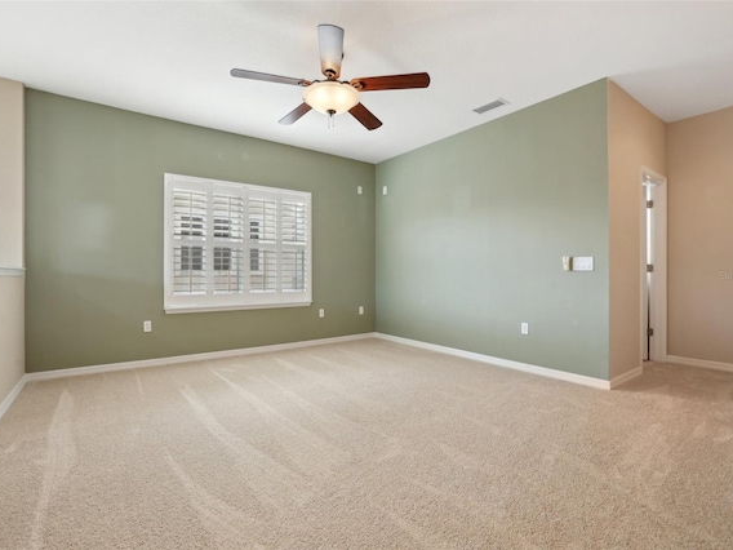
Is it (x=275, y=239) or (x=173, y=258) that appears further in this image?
(x=275, y=239)

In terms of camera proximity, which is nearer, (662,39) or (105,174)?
(662,39)

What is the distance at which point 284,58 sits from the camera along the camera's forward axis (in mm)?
2938

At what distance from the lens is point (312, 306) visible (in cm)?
531

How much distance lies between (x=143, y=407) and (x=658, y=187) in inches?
235

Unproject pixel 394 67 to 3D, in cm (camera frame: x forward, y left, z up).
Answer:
(312, -23, 179)

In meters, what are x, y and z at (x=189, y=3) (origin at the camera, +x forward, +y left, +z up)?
(2.31, 1.17, 1.78)

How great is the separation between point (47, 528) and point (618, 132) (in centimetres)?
496

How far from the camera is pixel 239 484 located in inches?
70.9

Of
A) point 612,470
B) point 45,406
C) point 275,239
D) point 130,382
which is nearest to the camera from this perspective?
point 612,470

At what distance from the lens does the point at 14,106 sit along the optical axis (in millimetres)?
3236

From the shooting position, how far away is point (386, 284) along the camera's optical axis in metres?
5.83

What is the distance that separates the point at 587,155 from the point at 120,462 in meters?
4.44

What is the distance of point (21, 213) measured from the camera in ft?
10.7

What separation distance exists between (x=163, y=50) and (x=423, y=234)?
3.64m

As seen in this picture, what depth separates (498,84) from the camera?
3.45 m

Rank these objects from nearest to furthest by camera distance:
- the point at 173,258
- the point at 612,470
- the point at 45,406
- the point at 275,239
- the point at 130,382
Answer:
the point at 612,470, the point at 45,406, the point at 130,382, the point at 173,258, the point at 275,239

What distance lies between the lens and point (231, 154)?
15.1 feet

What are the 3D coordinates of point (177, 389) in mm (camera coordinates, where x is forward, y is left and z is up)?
(3258, 1758, -1057)

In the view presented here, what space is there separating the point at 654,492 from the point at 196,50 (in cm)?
408

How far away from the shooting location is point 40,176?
344 cm

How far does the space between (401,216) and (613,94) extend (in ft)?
9.35

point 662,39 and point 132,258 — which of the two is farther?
point 132,258
